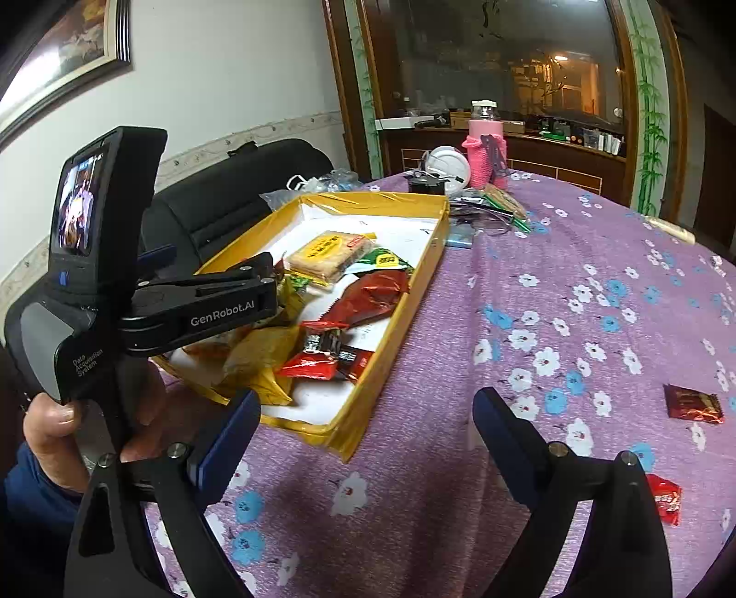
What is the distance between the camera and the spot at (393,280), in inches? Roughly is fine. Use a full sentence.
The camera is separated from the spot at (393,280) by 8 inches.
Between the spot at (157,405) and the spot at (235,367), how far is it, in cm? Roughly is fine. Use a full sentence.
The segment joining the spot at (235,367) and the spot at (157,405) has a length of 7 centimeters.
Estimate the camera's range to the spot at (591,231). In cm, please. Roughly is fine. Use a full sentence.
From where the picture was taken, the spot at (591,231) is about 33 centimeters away.
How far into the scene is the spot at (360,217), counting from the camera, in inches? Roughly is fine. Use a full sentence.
The z-distance from the camera to the spot at (360,217) is 15 inches.
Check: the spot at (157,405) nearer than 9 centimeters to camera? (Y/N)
N
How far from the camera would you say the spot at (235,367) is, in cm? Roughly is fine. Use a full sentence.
The spot at (235,367) lies at roughly 18 centimeters from the camera.
